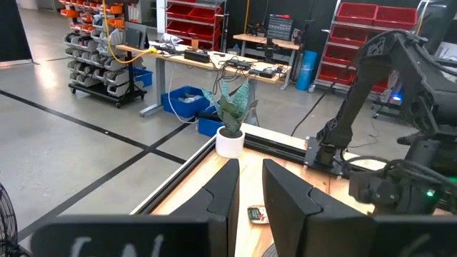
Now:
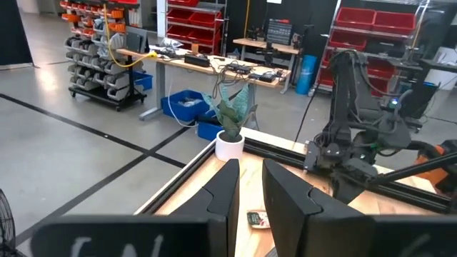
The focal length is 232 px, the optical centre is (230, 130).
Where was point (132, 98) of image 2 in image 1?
[132, 95]
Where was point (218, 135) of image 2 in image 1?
[219, 131]
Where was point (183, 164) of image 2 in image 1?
[184, 160]
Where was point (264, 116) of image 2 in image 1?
[264, 111]
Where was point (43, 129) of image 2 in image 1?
[43, 126]
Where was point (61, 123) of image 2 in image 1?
[62, 119]
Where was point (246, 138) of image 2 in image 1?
[247, 134]
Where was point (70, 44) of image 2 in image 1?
[69, 40]
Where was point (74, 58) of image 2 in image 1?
[74, 54]
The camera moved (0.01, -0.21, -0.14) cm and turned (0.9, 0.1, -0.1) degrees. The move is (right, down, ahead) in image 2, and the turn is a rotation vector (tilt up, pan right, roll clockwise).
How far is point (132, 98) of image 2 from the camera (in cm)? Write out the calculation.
In image 1: (132, 95)
Lens distortion: small
Corrected for the turn = (132, 95) rotated by (-0.9, -0.1, 0.1) degrees = (132, 99)
Disparity in y = 99 - 98 = 1 px, too small to triangulate
Depth by eye ~ 319.0 cm
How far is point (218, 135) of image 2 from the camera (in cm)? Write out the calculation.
In image 1: (219, 131)
Lens distortion: small
Corrected for the turn = (219, 131) rotated by (-0.9, -0.1, 0.1) degrees = (219, 135)
Disparity in x = 219 - 218 = 1 px, too small to triangulate
Depth by eye ~ 78.4 cm
